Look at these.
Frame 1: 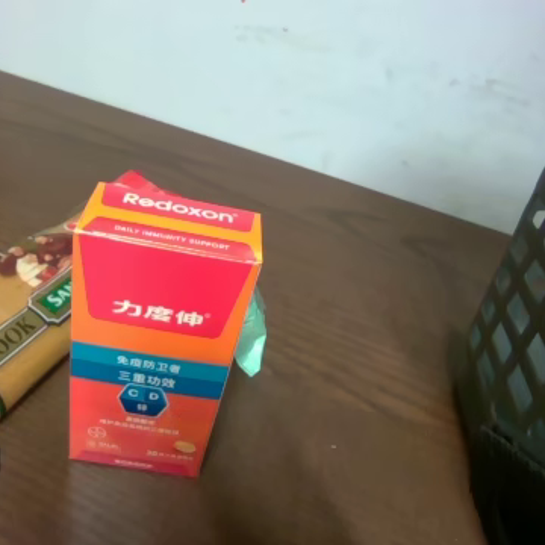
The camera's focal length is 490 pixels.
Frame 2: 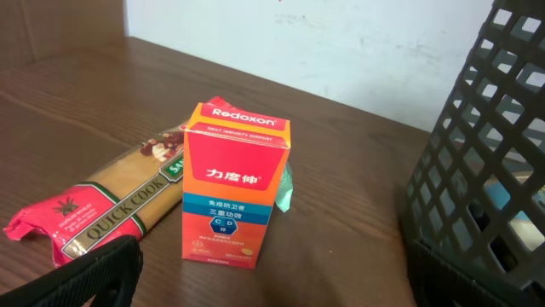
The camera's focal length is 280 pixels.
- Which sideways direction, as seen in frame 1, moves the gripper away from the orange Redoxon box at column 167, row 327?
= right
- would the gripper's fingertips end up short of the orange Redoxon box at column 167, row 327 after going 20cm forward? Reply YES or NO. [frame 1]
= NO.
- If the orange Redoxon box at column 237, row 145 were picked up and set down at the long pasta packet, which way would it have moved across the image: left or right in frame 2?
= left
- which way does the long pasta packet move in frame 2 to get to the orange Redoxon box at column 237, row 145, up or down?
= up
